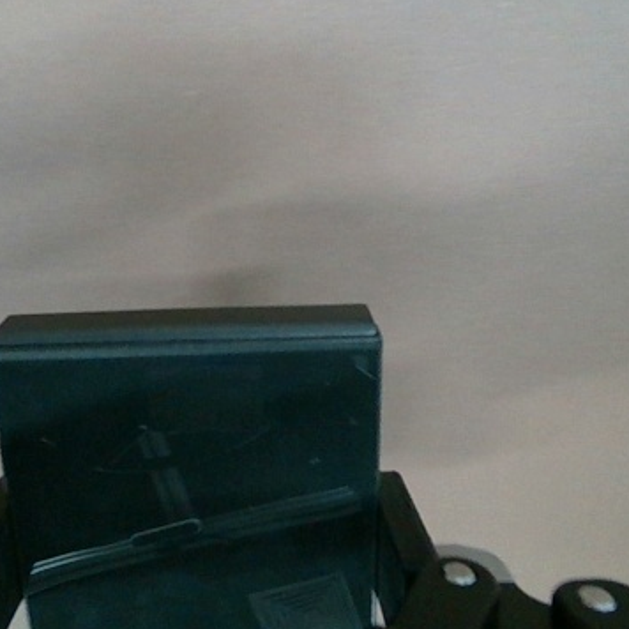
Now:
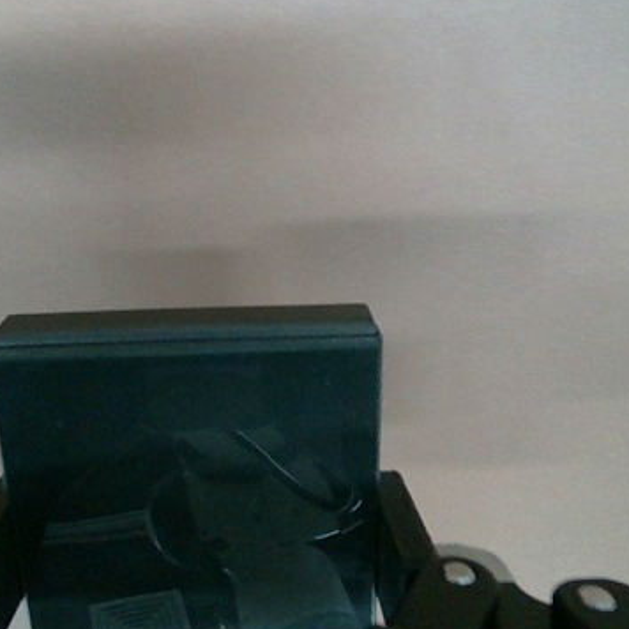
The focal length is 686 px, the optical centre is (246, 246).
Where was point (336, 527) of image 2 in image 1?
moved
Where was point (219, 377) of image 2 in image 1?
moved
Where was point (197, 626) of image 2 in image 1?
moved
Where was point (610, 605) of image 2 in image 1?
on the gripper
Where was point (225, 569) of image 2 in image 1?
moved
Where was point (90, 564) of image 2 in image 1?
moved
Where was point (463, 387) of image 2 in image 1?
out of view
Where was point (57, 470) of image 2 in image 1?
moved
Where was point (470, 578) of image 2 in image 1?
on the gripper
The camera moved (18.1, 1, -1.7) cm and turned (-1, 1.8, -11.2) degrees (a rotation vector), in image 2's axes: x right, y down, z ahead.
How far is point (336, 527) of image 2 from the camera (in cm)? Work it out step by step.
Same point in image 1: it moved, so can't triangulate
Depth by eye: about 13.1 cm
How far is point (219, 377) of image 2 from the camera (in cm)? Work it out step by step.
Same point in image 1: it moved, so can't triangulate
Depth by eye: about 12.1 cm
